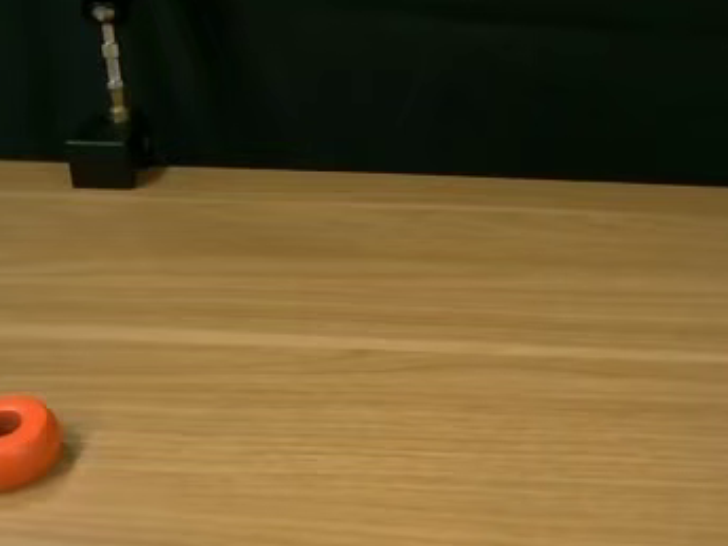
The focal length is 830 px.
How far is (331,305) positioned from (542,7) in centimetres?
34.3

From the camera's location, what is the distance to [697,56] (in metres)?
0.66

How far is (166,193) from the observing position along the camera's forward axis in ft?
1.92

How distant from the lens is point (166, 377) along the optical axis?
0.39 m

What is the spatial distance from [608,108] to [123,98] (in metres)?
0.39

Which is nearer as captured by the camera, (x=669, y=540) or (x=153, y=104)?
(x=669, y=540)

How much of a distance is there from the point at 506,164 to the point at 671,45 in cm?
16.0

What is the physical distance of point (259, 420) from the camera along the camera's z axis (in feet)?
1.19

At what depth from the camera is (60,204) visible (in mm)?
564

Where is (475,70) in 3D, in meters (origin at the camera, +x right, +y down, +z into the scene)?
(0.091, -0.165, 0.682)

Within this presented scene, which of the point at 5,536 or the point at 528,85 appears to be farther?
the point at 528,85

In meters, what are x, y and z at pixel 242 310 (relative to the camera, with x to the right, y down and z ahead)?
(-0.066, 0.020, 0.446)

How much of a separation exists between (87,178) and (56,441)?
0.30m

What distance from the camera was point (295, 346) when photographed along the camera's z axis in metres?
0.41

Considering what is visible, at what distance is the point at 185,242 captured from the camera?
0.52 metres

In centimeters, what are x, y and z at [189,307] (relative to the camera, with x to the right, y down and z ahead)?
(-9.5, 1.9, 44.8)

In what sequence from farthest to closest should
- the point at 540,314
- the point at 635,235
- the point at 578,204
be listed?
the point at 578,204, the point at 635,235, the point at 540,314

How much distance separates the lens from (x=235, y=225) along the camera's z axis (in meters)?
0.54

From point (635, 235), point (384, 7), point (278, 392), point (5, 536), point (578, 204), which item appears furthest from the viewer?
point (384, 7)

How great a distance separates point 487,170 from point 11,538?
1.698 feet

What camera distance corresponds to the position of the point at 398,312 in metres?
0.45

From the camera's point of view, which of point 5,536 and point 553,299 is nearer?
point 5,536

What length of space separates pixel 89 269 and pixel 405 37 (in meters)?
0.33
